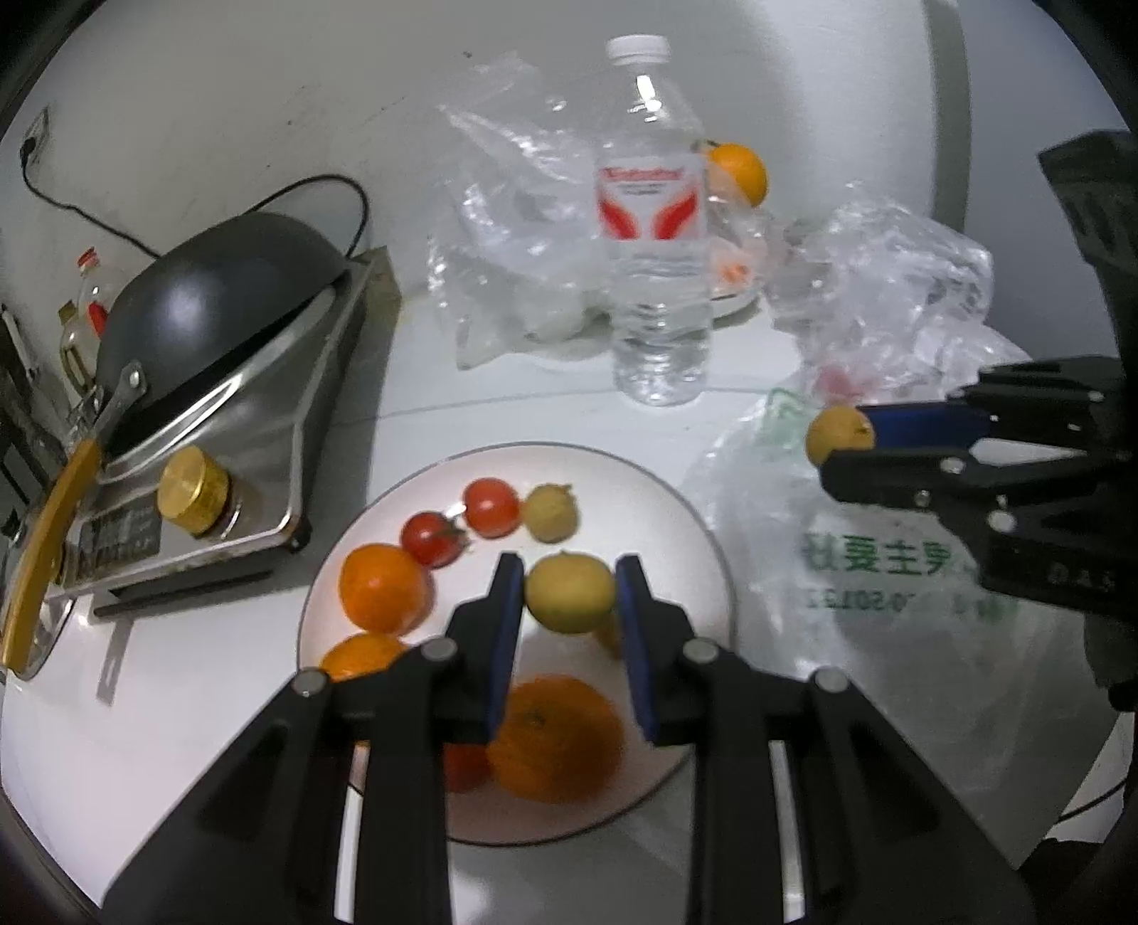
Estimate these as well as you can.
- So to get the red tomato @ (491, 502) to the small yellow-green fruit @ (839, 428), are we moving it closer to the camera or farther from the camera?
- closer
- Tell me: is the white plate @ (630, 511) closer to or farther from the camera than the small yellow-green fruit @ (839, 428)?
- farther
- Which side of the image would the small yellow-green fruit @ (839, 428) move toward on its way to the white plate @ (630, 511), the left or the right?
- left
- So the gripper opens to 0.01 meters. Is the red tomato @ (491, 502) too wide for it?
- yes
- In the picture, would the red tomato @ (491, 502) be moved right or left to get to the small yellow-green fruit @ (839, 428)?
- right
